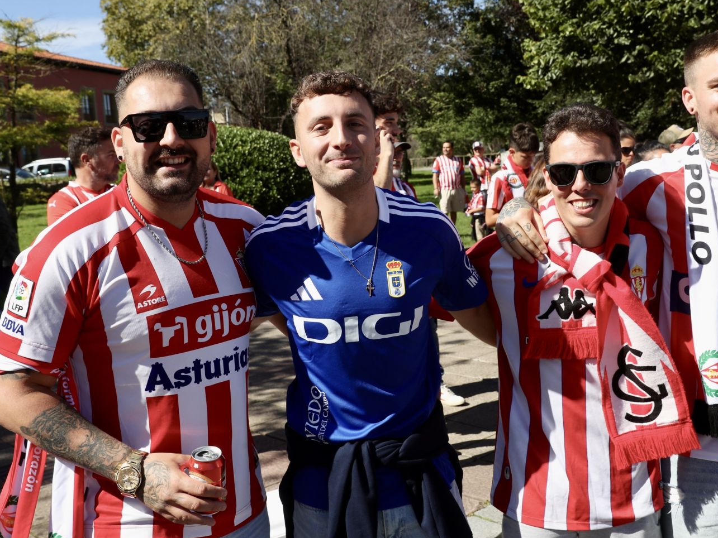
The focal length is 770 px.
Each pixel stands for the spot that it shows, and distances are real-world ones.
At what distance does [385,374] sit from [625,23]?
20.5m

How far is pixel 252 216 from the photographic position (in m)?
2.59

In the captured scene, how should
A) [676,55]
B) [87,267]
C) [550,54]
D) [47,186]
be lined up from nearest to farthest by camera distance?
[87,267]
[676,55]
[550,54]
[47,186]

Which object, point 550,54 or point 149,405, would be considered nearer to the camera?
point 149,405

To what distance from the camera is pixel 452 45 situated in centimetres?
2748

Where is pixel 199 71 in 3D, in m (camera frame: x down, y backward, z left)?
(-6.07, -23.79, 4.86)

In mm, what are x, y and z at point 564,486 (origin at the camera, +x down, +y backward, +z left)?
(689, -2426, -649)

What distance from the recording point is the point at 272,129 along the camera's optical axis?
24202 millimetres

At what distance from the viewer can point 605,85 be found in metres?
22.2

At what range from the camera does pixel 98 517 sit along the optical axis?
85.9 inches

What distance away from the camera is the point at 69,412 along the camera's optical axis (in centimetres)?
212

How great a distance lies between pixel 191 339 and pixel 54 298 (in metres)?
0.38

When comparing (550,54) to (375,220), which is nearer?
(375,220)

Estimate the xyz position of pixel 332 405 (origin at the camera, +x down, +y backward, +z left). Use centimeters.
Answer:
(41, -232, 8)

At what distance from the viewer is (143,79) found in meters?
2.30

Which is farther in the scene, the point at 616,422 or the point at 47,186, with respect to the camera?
the point at 47,186

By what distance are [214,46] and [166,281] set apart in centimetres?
2328

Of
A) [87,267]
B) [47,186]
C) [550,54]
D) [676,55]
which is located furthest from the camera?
[47,186]

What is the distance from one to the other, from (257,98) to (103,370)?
2217 cm

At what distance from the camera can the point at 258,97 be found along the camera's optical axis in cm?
2357

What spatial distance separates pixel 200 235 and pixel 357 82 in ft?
2.21

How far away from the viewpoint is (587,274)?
2.43 meters

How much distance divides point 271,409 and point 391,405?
13.6ft
